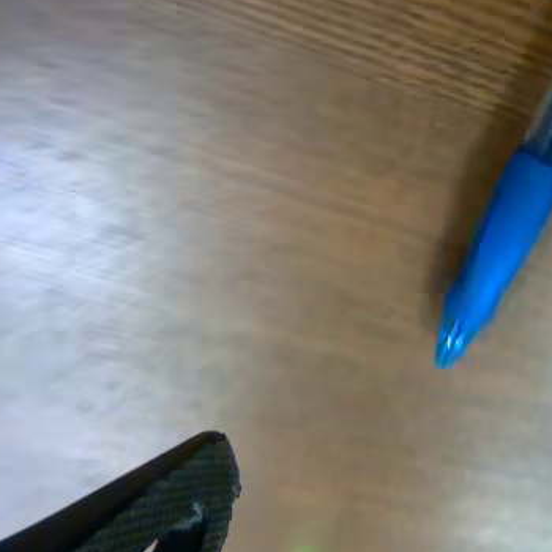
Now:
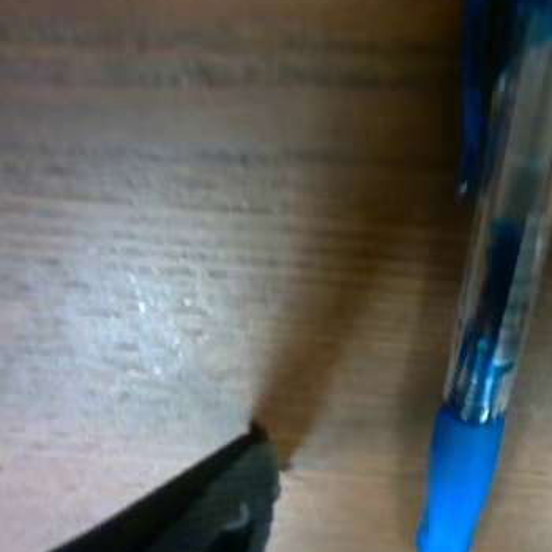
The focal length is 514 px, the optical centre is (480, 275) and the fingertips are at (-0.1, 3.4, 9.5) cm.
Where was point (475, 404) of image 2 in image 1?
out of view
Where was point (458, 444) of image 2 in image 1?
[525, 182]
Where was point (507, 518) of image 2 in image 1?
[520, 307]
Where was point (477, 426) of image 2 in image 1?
[550, 164]
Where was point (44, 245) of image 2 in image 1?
out of view
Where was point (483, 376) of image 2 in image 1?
out of view
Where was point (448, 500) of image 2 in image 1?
[497, 245]
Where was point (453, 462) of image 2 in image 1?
[515, 203]
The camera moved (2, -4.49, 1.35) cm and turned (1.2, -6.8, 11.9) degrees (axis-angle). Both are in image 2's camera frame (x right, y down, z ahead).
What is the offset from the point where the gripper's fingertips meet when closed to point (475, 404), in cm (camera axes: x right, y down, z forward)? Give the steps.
In image 1: out of view, so can't triangulate
Depth ≈ 7.8 cm
Right of the camera = (x − centre x) × depth ÷ focal length = (475 − 480) × 7.8 ÷ 514 = -0.1 cm
Down from the camera = (y − centre y) × depth ÷ focal length = (404 − 275) × 7.8 ÷ 514 = 2.0 cm
From the fingertips = (right, down, depth) − fingertips = (-0.1, 2.0, 7.8) − (-0.1, 3.4, 9.5) = (0.0, -1.4, -1.7) cm
Between the fingers? no
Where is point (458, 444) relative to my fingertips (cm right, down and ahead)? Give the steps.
In image 1: (525, 182)
Lens distortion: small
With the camera's turn undone = (525, 182) rotated by (-1.2, 6.8, -11.9) degrees = (567, 178)
Shift in y = 178 − 444 = -266 px
Pixels from centre = 178 − 275 = -97 px
Depth = (focal length × move down − pixels from centre × move ahead) ÷ shift = (514 × (-4.49) − (-97) × 1.35) ÷ (-266) = (-2307.86 − (-130.95)) ÷ (-266) = -2176.91 ÷ (-266) = 8.2 cm
Right of the camera = (x − centre x) × depth ÷ focal length = (458 − 480) × 8.2 ÷ 514 = -0.4 cm
Down from the camera = (y − centre y) × depth ÷ focal length = (444 − 275) × 8.2 ÷ 514 = 2.7 cm
From the fingertips = (right, down, depth) − fingertips = (-0.4, 2.7, 8.2) − (-0.1, 3.4, 9.5) = (-0.3, -0.7, -1.3) cm
Between the fingers? maybe
